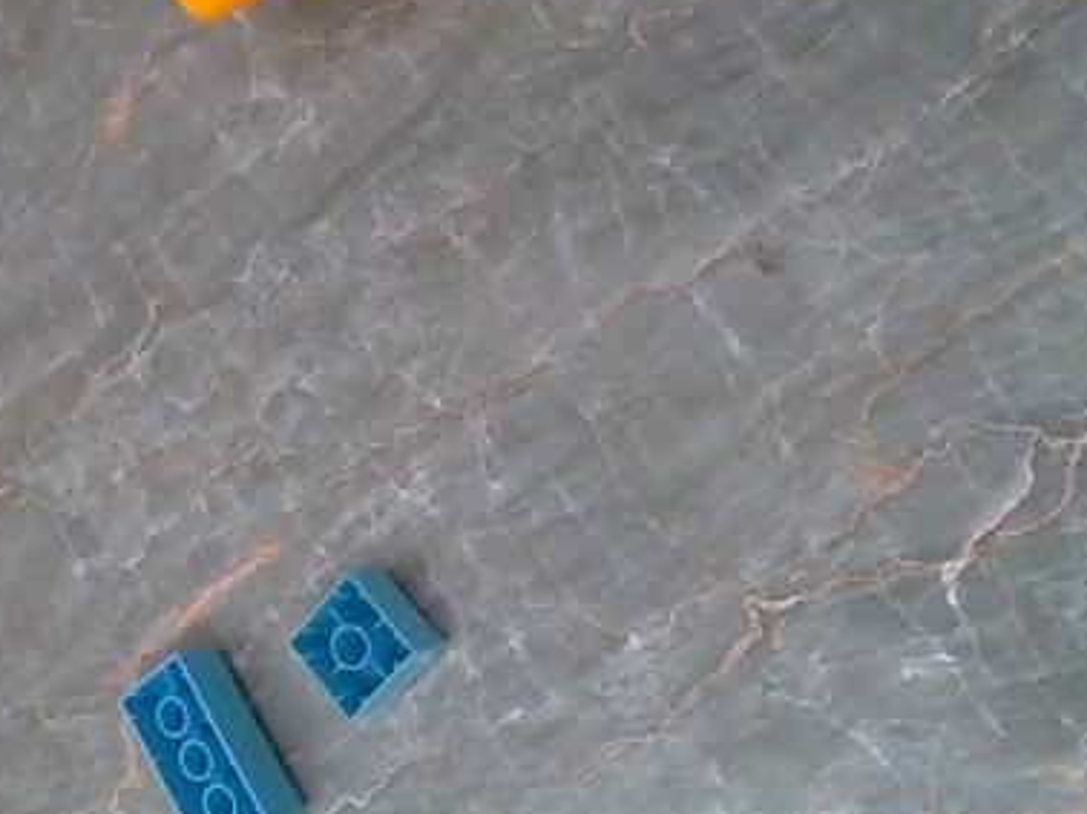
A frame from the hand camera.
- Is a gripper opening of 2 cm too small to fit around the small blue lego at (x=369, y=642)? (yes/no)
= Yes.
- Which way must the long blue lego at (x=214, y=755) move to be centred horizontally in the photo, right or left?
= right
